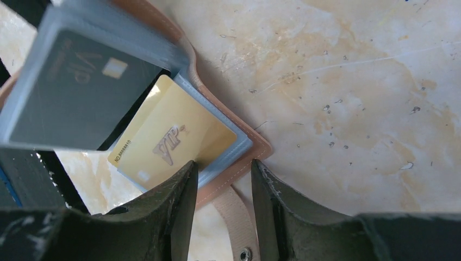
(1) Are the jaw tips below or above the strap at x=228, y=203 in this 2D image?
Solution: above
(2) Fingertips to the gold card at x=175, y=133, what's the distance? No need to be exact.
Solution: roughly 4 cm
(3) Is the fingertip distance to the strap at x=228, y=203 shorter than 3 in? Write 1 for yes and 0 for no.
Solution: 1
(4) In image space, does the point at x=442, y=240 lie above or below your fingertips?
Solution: below
